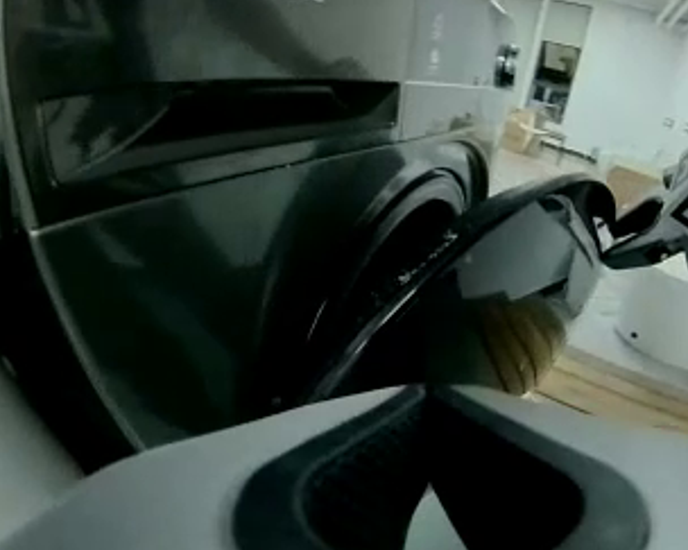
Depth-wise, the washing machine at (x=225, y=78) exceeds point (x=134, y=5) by 4 centimetres.
